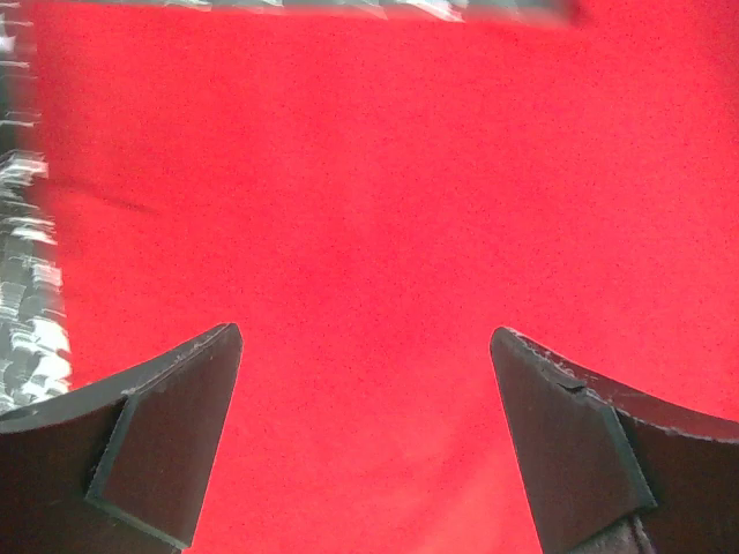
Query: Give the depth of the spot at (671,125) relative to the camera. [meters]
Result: 0.379 meters
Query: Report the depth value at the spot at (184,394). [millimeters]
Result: 105 millimeters
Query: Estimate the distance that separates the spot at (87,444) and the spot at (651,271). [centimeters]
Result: 43.3 centimeters
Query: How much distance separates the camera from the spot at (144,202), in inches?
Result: 12.8 inches
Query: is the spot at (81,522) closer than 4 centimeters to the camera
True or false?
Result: false
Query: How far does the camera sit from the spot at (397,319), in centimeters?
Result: 36.1 centimeters
